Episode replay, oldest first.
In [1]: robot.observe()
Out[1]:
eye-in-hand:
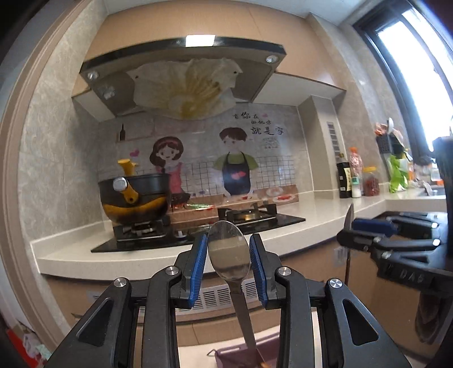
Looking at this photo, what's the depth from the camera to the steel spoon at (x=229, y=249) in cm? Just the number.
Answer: 11.9
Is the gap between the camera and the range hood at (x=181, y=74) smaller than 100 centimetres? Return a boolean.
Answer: true
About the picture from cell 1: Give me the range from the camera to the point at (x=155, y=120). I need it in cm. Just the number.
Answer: 90.9
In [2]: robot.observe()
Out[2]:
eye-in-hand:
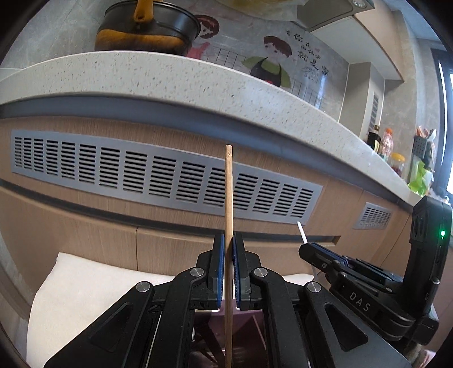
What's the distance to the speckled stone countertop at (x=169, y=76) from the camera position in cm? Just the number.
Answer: 14.3
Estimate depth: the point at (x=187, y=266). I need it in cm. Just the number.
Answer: 27.8
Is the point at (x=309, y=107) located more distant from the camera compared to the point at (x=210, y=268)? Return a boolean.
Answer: true
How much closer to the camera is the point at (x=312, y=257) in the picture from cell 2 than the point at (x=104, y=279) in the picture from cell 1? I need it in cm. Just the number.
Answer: 15.8
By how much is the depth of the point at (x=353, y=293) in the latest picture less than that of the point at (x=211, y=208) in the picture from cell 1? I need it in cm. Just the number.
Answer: 86.8
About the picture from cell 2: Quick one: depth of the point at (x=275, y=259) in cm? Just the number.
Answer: 31.7
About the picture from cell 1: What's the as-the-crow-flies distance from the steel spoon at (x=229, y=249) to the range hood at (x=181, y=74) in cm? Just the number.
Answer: 75.9
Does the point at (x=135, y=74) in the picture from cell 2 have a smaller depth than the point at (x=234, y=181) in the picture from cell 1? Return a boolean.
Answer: true
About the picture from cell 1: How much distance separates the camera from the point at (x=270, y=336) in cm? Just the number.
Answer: 30.7
